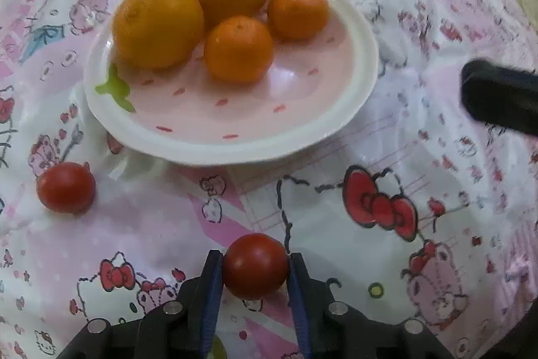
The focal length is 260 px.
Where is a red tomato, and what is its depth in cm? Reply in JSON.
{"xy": [255, 265], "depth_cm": 10.7}
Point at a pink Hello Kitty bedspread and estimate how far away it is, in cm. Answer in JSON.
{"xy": [429, 214], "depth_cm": 13.7}
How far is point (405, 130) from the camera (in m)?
0.149
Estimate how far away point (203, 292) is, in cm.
8.7
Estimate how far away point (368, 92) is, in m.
0.127
